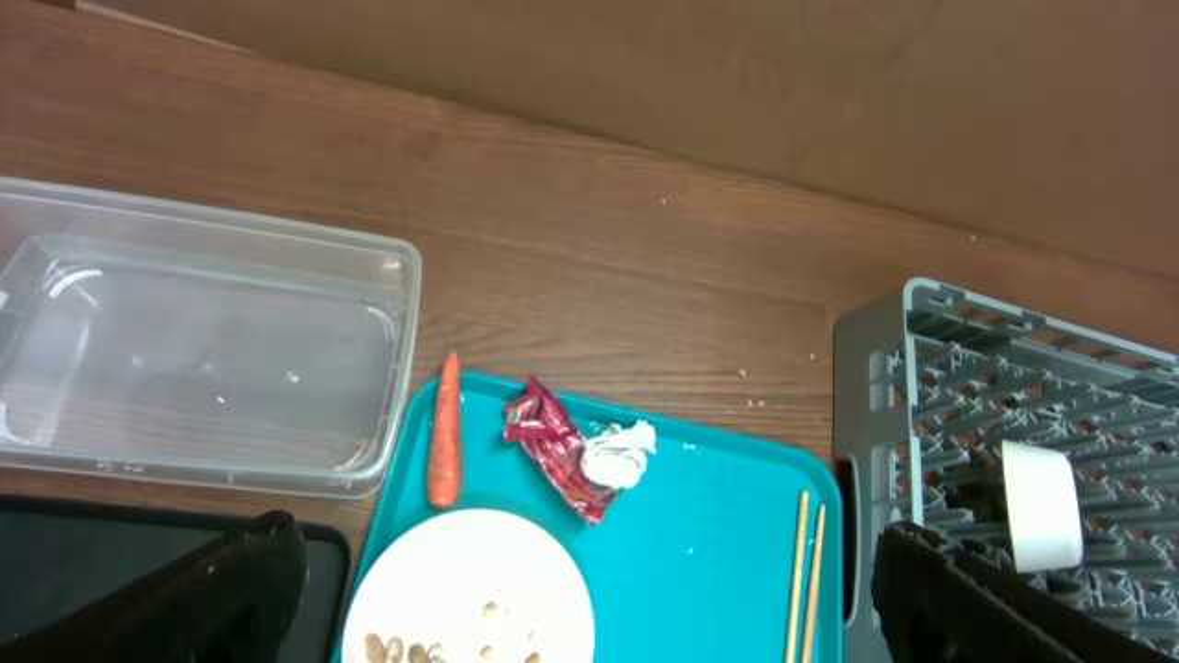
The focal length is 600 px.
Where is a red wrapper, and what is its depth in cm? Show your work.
Position in the image: (538, 426)
Edges: (515, 402), (611, 501)
Size in the image = √((611 - 515)² + (501 - 402)²) = 138 px
Actual size ≈ 11.8 cm
Distance from the camera = focal length · actual size / size in the image = 600 · 11.8 / 138 = 51.3 cm
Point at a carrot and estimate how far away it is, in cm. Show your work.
Position in the image: (444, 472)
Edges: (444, 363), (444, 507)
Size in the image = 507 - 363 = 144 px
Actual size ≈ 11.8 cm
Distance from the camera = focal length · actual size / size in the image = 600 · 11.8 / 144 = 49.2 cm
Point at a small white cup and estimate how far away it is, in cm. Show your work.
Position in the image: (1038, 470)
Edges: (1036, 448), (1050, 567)
Size in the image = √((1050 - 1036)² + (567 - 448)²) = 120 px
Actual size ≈ 10.1 cm
Distance from the camera = focal length · actual size / size in the image = 600 · 10.1 / 120 = 50.5 cm
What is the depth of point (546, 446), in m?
0.507
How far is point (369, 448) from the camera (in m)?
0.498
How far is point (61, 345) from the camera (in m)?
0.472
